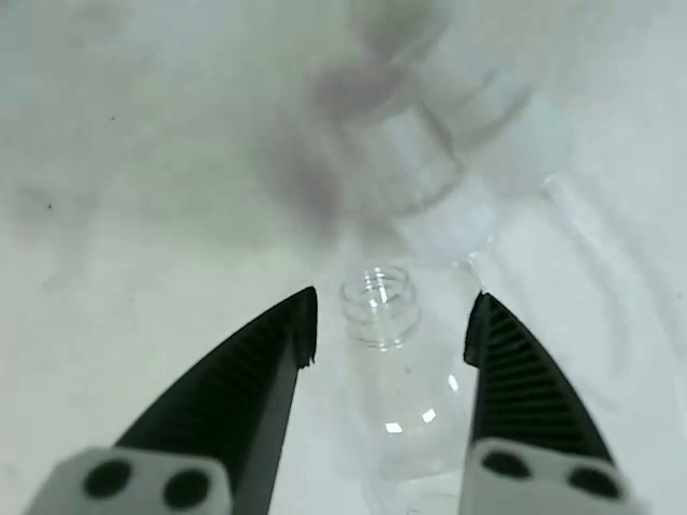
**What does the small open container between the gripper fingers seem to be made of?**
Clear plastic or glass

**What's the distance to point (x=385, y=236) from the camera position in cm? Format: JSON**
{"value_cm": 14}

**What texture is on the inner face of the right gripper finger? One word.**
Ridged

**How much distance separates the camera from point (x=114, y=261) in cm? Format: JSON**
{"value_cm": 14}

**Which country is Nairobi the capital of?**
Kenya

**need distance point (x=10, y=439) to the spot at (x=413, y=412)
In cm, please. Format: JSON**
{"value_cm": 15}

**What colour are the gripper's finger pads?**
The gripper's finger pads are black.

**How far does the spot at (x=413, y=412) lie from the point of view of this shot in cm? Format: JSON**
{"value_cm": 17}

